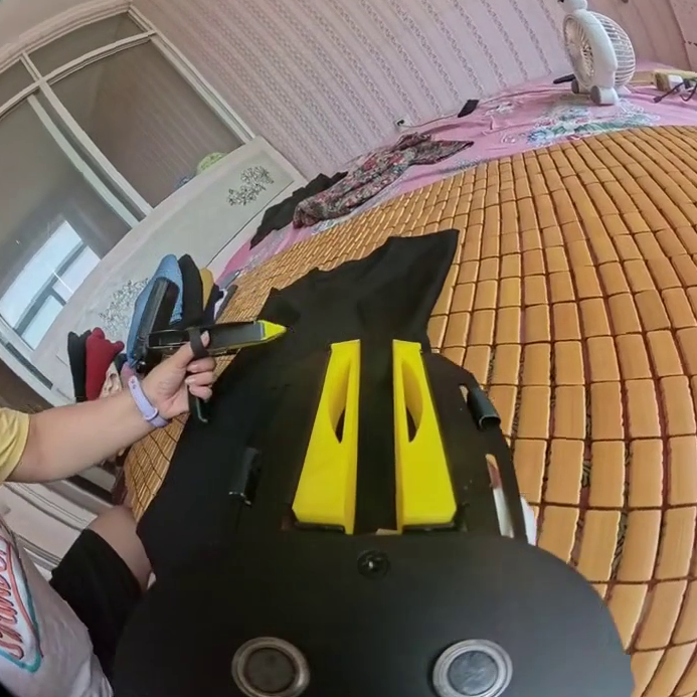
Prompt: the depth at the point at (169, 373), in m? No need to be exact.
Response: 0.28m

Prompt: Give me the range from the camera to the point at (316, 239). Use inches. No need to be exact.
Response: 27in

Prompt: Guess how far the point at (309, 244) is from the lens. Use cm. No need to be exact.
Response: 69cm

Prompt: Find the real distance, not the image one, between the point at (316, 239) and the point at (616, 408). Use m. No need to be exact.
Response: 0.69m

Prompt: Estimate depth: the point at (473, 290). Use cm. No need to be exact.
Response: 24cm

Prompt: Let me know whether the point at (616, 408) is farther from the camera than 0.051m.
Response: yes

